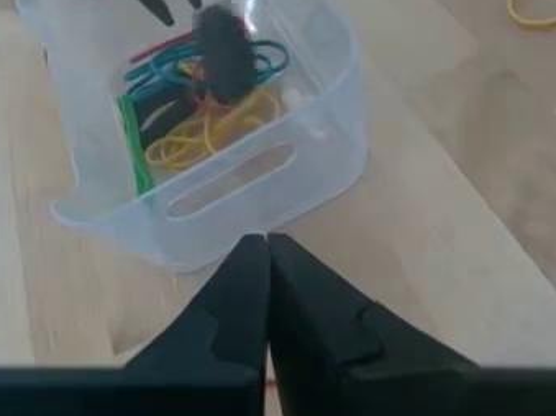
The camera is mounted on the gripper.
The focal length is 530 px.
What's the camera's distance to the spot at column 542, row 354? I'd say 8.3 in.
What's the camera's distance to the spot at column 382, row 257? I'd say 9.6 in.
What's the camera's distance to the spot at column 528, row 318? I'd say 8.5 in.
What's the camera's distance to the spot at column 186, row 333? I'd say 2.6 in.
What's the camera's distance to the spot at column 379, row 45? I'd say 11.7 in.
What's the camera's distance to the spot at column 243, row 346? I'd say 2.5 in.
